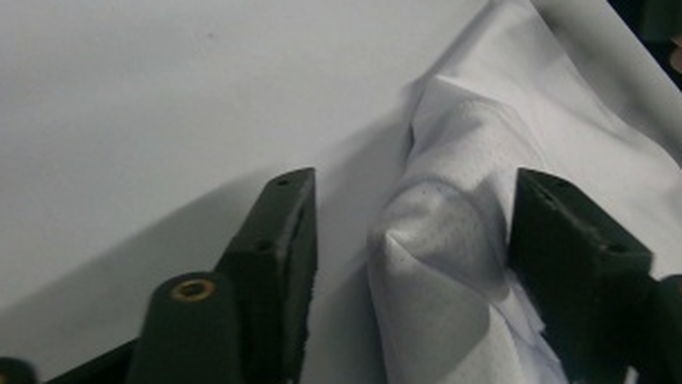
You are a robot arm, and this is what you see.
Taking the white cloth at (459, 277) as the reference, how far behind it is pixel (479, 61) in depth? A rough figure will do. Answer: Estimated 9 cm.
Taking pixel (182, 282) as the reference, how far behind it is pixel (70, 144) in depth? A rough figure will do. Answer: Estimated 3 cm.
Taking pixel (278, 271) as the reference, how far behind it is pixel (428, 255) in depth? A rough figure will do. Answer: Estimated 3 cm.
From the camera, how far is pixel (466, 293)? A rough figure will do. Answer: 10 cm.
What's the z-distance of pixel (379, 275) from the camera? A rough figure will do. Answer: Estimated at 10 cm.
